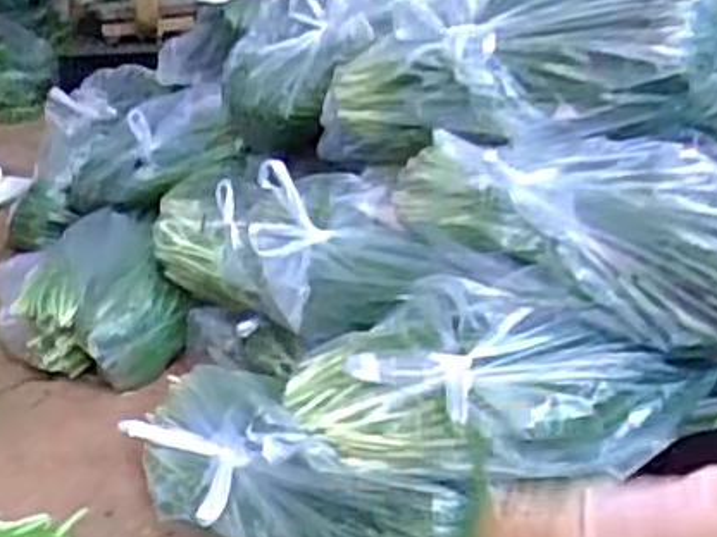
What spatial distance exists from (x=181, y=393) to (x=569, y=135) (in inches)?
22.39

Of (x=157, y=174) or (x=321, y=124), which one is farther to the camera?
(x=157, y=174)

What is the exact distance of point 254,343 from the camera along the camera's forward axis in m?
1.379

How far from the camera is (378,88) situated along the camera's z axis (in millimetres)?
1325

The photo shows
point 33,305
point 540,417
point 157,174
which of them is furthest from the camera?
point 157,174

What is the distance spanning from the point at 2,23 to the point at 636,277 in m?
2.062

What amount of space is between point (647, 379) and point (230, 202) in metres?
0.667

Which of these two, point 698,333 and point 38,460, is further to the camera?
point 38,460

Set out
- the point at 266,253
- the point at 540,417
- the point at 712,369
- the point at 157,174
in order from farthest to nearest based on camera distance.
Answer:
the point at 157,174 → the point at 266,253 → the point at 712,369 → the point at 540,417

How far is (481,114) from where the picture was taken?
4.036 feet

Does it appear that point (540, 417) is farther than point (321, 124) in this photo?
No

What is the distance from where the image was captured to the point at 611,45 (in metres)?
1.234

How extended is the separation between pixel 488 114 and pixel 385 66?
6.57 inches

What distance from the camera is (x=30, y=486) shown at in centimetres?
118.3

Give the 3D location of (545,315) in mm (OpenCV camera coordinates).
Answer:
(198, 54, 1094)

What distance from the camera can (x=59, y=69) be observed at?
8.569 ft

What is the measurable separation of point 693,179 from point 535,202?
6.39 inches

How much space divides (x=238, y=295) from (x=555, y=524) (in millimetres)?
1044

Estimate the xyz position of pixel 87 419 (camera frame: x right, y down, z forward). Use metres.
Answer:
(-0.378, 0.209, 1.310)

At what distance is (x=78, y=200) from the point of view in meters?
1.729

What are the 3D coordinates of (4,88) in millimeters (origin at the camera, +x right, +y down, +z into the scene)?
(-954, -485, 2581)

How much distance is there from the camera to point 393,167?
1.357m

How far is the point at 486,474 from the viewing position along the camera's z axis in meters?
1.015
